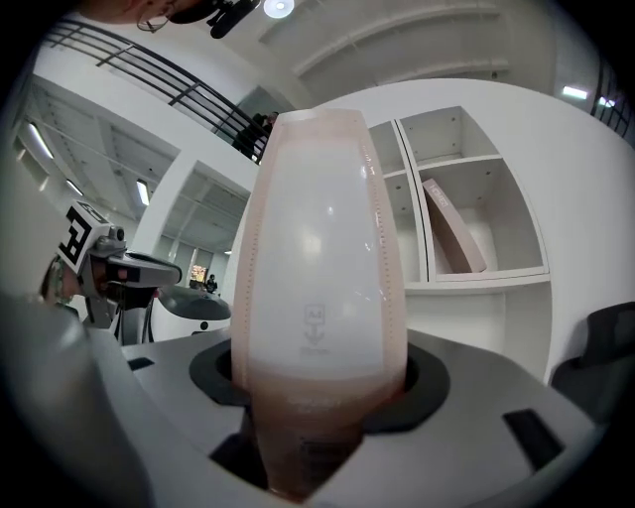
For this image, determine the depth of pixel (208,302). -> 31.5 inches
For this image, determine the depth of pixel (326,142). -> 3.7 inches
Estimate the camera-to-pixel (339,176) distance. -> 3.3 inches
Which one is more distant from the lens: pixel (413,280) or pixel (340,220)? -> Pixel (413,280)
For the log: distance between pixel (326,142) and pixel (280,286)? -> 3.9 inches
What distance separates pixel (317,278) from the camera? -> 2.6 inches
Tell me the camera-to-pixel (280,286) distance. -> 2.7 inches
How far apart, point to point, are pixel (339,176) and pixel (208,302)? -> 42.1 inches
